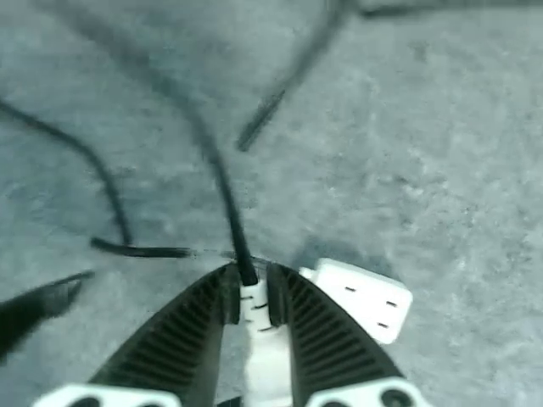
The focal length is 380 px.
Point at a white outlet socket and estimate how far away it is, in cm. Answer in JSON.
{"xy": [358, 298], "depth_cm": 19.2}
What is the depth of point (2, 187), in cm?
22.4
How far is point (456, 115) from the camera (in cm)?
19.8
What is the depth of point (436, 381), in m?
0.211
